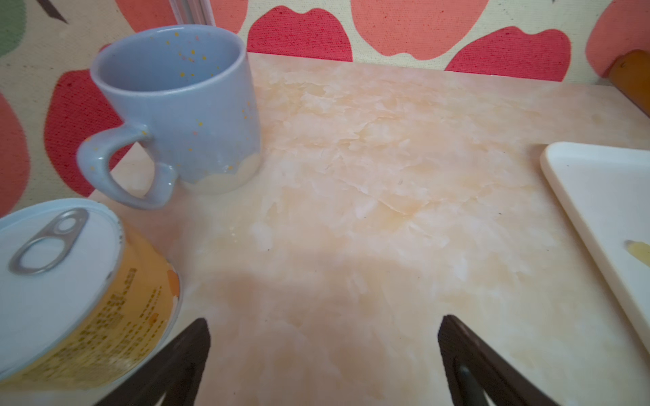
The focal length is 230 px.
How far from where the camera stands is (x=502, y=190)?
0.212m

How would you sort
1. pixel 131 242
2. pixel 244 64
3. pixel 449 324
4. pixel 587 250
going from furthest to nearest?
pixel 587 250 → pixel 244 64 → pixel 131 242 → pixel 449 324

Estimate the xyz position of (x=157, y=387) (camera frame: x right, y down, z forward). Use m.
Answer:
(-0.048, 0.052, 0.066)

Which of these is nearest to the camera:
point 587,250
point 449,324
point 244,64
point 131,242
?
point 449,324

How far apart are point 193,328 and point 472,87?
0.399m

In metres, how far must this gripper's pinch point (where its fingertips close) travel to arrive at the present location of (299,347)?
0.057

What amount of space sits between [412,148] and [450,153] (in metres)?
0.039

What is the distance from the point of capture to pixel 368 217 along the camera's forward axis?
0.193 metres

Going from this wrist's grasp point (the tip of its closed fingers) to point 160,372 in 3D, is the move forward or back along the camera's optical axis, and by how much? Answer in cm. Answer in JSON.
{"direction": "back", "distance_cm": 2.7}

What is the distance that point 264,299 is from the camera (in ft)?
0.502

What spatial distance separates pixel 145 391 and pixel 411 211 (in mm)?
189

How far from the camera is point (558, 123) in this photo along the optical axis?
27.8 cm

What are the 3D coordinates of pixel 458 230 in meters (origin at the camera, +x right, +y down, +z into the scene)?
(0.114, 0.025, 0.188)

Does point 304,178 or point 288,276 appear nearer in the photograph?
point 288,276

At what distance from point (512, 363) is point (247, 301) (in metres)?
0.167

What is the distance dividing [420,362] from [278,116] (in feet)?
0.817

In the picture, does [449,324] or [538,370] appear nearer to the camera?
[449,324]

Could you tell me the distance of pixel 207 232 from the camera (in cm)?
17.9

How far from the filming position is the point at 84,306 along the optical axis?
9.4 cm

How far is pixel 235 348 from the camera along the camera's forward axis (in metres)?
0.137

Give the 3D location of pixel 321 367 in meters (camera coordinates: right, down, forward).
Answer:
(0.001, 0.092, 0.133)

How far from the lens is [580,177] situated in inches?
8.71

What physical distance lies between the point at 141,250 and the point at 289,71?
0.290 m

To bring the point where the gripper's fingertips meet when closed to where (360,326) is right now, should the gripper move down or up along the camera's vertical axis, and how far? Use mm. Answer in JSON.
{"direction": "down", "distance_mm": 26}

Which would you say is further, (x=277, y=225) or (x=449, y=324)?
(x=277, y=225)

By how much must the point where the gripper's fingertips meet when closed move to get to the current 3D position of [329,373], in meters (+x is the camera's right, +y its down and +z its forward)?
(0.005, 0.044, 0.036)

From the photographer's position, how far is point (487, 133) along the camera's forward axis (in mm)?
262
